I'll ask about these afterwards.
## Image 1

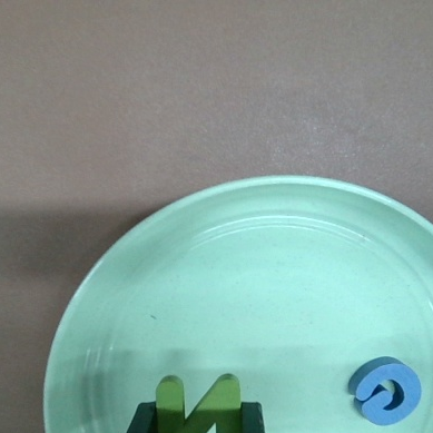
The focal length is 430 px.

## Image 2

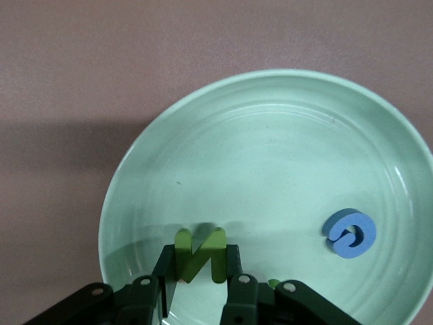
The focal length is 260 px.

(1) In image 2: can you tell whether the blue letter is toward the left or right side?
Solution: right
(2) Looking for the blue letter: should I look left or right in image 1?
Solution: right
